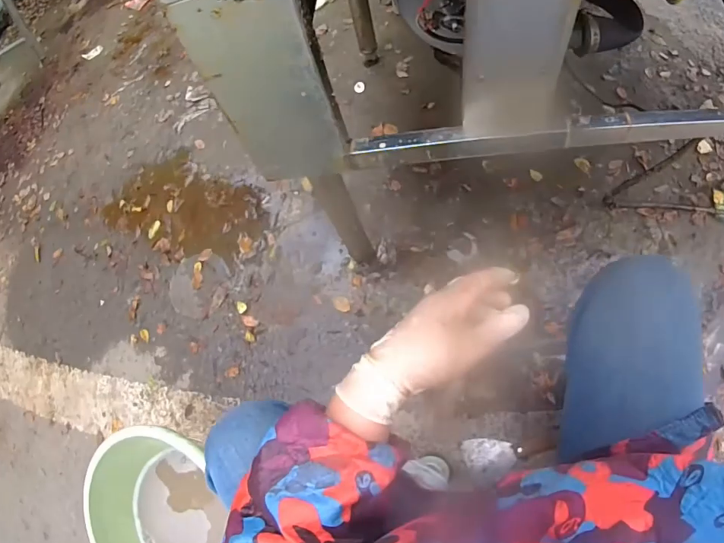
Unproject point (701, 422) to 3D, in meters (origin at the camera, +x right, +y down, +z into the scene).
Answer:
(0.339, 0.175, 0.375)

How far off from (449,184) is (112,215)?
960mm

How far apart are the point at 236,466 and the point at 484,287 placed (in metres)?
0.273

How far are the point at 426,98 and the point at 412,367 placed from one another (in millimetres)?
965

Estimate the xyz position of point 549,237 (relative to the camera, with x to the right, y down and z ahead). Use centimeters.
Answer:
(39.1, -6.8, 91.8)

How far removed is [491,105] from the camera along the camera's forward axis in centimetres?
48.7

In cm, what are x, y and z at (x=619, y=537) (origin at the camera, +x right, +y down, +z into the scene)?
(12.3, 14.9, 19.2)

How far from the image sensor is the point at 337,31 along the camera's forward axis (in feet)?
4.217

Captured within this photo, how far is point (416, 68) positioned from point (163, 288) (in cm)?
86.7

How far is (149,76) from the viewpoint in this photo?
55.90 inches

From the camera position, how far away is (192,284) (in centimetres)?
106.1

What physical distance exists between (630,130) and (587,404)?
0.342m

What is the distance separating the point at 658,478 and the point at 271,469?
0.278m

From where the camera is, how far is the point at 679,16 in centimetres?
103.6

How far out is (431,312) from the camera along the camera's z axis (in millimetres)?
360

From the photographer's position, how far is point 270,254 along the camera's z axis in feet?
3.436

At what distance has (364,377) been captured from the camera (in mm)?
344

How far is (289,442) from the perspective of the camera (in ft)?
1.118
